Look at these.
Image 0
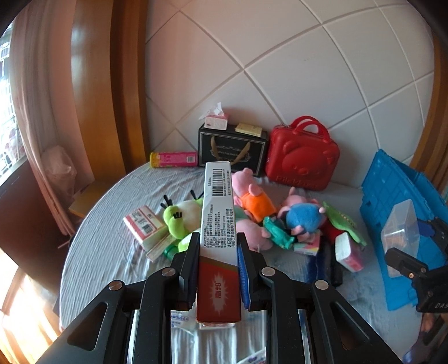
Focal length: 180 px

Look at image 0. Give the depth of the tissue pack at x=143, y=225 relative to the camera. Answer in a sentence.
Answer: It's 45.1 cm away.
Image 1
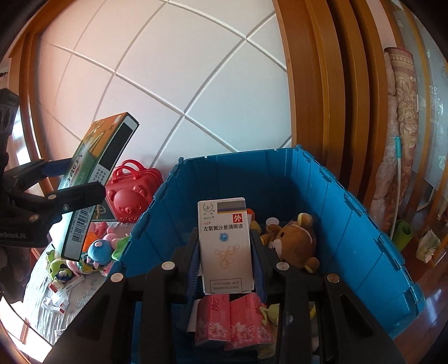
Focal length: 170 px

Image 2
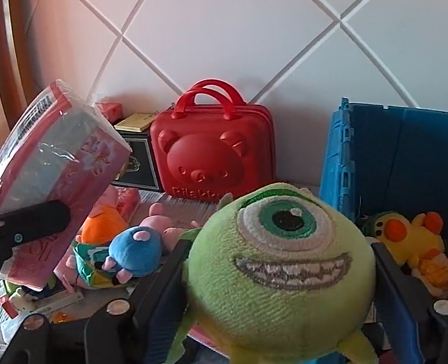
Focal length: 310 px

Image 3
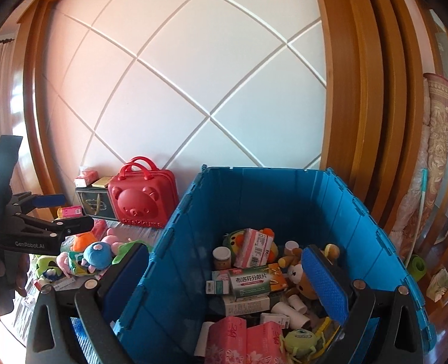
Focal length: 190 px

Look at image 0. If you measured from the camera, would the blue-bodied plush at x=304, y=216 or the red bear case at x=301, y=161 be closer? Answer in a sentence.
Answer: That would be the blue-bodied plush.
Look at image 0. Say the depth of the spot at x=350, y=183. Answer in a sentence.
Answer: I'd say 82.4 cm.
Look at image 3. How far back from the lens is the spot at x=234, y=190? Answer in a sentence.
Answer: The depth is 59.0 cm.
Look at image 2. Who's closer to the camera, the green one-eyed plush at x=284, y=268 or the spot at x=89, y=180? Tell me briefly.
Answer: The green one-eyed plush at x=284, y=268, it seems.
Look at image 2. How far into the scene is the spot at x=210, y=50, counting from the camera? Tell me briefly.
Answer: Roughly 74.7 cm.
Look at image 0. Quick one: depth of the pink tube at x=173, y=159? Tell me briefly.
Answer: Approximately 74.3 cm.
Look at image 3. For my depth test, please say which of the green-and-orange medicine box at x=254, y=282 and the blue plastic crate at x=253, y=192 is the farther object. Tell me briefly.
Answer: Probably the blue plastic crate.
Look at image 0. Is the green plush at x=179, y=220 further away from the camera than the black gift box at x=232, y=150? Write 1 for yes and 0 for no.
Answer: 0
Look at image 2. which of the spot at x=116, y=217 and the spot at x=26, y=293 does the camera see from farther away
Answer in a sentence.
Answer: The spot at x=116, y=217, it's more distant.
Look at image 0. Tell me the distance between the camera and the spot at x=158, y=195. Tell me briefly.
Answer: Looks like 63.0 cm.
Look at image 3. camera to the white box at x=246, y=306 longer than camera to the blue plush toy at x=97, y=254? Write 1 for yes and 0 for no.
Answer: 0
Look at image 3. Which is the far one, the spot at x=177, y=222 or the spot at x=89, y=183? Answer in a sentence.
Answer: That's the spot at x=89, y=183.
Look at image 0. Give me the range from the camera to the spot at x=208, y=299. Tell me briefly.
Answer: Somewhere near 7.8 cm.
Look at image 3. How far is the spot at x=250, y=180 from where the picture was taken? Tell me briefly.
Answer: About 57.1 cm from the camera.
